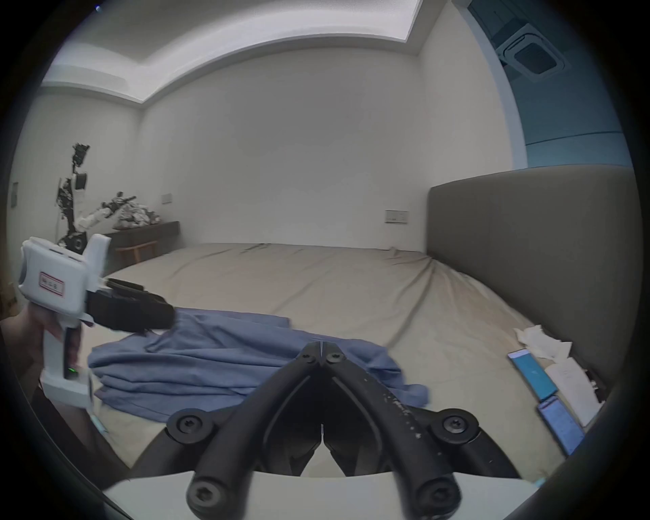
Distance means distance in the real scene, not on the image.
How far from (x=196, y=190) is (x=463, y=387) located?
207.3 centimetres

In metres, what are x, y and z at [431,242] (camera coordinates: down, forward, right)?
(-0.131, 1.235, 0.763)

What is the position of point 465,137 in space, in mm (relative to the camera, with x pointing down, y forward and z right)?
(-1031, 1103, 1179)

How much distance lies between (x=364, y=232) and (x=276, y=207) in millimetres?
702

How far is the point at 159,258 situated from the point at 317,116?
1.573 m

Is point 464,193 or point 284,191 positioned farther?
point 284,191

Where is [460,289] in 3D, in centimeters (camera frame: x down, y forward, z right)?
(11.9, 65.6, 55.5)

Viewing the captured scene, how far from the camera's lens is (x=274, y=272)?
2.788 feet

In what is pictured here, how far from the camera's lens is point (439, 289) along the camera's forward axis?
0.666 m

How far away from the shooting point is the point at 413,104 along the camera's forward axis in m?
1.095

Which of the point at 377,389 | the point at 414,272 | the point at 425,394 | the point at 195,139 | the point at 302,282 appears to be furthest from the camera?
the point at 195,139

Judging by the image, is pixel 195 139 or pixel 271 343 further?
pixel 195 139

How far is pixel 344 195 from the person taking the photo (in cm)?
135.6

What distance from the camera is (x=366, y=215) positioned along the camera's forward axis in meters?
1.376

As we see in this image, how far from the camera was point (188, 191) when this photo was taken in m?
1.451

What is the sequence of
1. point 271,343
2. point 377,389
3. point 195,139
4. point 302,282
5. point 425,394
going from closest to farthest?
point 377,389 < point 425,394 < point 271,343 < point 302,282 < point 195,139

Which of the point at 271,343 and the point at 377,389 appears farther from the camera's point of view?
the point at 271,343

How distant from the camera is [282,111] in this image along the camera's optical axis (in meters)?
1.214

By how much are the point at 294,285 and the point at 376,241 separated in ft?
2.949

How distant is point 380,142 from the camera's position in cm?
122.1

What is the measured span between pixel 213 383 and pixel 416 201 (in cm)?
152.7

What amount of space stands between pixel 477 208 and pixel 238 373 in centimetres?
104.9

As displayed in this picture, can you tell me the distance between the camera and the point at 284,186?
137.6 centimetres
